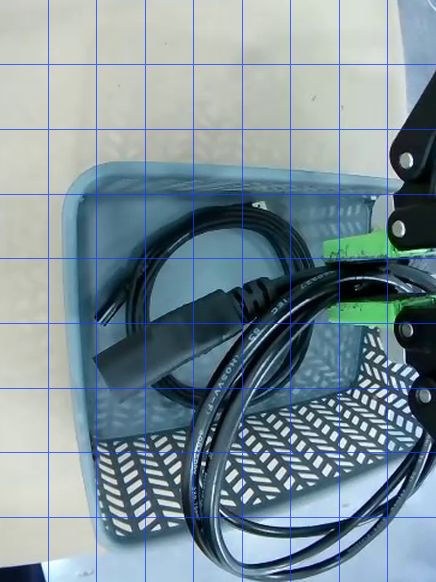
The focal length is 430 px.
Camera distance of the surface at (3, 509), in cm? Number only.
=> 31.5
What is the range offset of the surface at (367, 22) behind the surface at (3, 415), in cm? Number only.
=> 6.5
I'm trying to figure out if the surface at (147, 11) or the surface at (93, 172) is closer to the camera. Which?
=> surface at (93, 172)
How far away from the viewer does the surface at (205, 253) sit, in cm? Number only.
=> 34.4
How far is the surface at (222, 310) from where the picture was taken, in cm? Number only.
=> 13.1
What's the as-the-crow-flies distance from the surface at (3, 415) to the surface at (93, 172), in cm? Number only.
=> 22.5
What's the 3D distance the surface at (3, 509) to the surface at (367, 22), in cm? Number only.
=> 58.1
